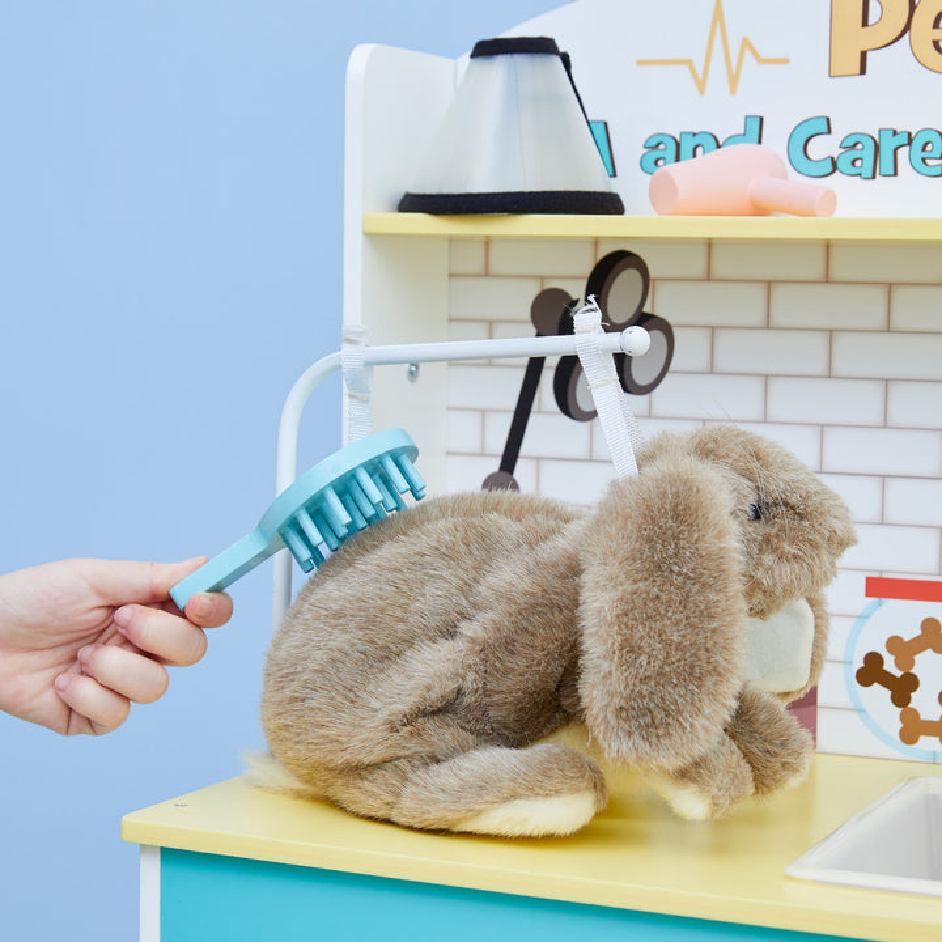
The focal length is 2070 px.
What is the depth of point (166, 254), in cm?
155.4
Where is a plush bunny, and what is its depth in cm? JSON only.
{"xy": [564, 646], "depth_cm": 101.4}
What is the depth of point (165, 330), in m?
1.56
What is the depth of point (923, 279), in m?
1.25
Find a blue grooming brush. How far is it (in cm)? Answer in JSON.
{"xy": [319, 510], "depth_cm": 105.9}
